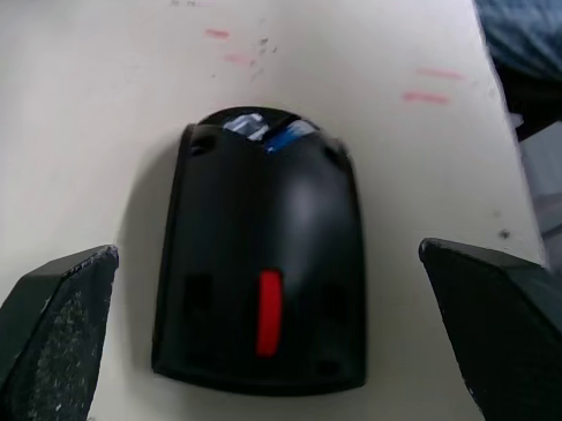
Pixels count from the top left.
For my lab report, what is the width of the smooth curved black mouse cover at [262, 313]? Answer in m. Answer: 0.056 m
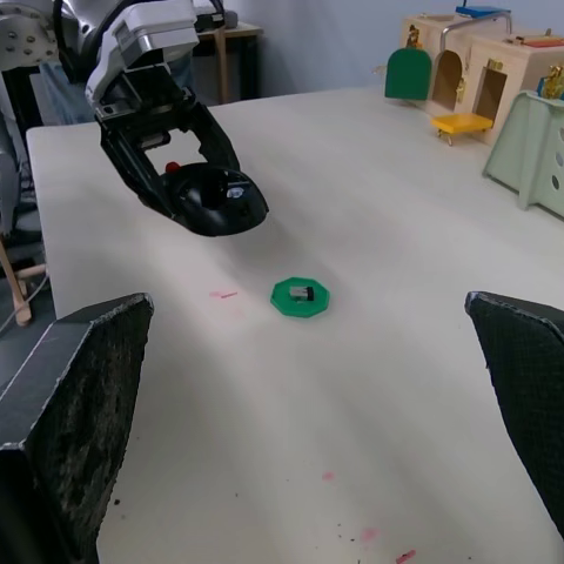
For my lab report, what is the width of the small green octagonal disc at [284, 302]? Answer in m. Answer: 0.046 m
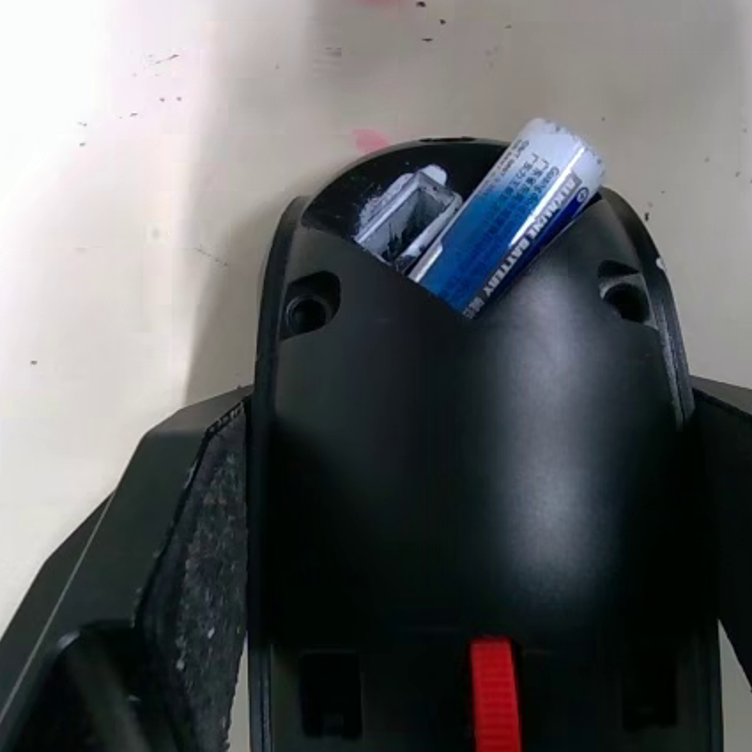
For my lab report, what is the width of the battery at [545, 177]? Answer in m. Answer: 0.012 m
